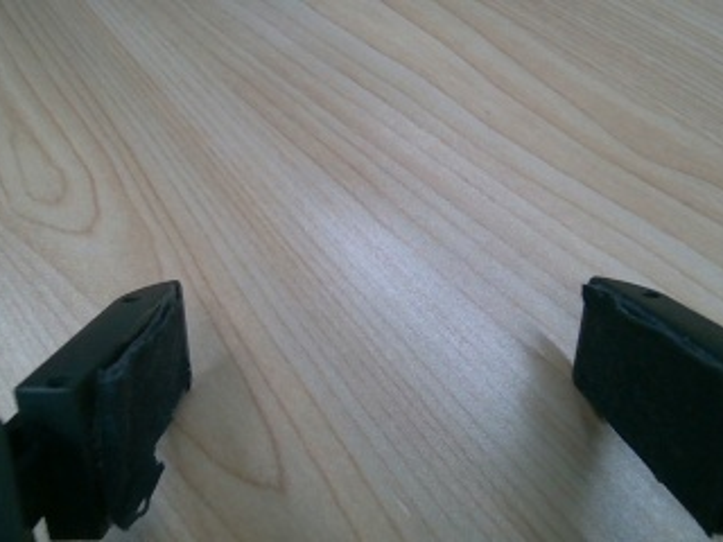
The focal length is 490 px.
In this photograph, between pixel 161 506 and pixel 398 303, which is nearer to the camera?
pixel 161 506

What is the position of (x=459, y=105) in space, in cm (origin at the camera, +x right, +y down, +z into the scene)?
(2.8, -4.8, 14.2)

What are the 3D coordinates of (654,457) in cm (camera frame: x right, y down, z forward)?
(4.3, 2.8, 7.4)

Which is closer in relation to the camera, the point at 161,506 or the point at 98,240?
the point at 161,506

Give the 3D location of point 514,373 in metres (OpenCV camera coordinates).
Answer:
(0.032, 0.021, 0.104)

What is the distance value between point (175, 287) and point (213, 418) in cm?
3.1

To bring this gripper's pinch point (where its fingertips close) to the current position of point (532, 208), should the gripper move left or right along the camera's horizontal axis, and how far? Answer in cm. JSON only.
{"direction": "right", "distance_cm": 3.9}

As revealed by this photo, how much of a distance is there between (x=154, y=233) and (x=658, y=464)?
0.358ft

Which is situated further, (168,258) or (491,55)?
(491,55)

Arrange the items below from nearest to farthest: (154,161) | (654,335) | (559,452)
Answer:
1. (654,335)
2. (559,452)
3. (154,161)

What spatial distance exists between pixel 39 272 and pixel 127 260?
0.066 ft

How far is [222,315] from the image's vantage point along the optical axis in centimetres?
10.7

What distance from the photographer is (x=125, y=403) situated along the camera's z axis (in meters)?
0.061

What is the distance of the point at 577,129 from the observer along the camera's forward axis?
0.456 ft

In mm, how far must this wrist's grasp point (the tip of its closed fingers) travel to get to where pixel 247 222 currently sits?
37

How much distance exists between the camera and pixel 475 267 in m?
0.116

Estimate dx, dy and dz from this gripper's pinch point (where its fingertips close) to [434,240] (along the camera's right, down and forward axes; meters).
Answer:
(0.014, -0.014, 0.006)

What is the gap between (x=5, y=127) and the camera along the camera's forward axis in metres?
0.130

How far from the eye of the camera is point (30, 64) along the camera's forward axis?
143mm

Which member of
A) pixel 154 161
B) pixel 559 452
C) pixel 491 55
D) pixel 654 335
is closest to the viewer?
pixel 654 335

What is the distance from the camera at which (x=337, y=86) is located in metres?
0.143

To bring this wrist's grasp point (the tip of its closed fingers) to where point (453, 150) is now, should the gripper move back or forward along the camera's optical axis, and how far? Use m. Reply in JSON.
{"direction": "forward", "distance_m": 0.021}

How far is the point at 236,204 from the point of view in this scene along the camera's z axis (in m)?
0.121

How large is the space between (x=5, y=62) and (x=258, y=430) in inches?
5.42

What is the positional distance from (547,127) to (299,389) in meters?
0.099

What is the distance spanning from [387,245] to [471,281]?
0.069 ft

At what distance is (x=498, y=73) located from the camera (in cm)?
14.9
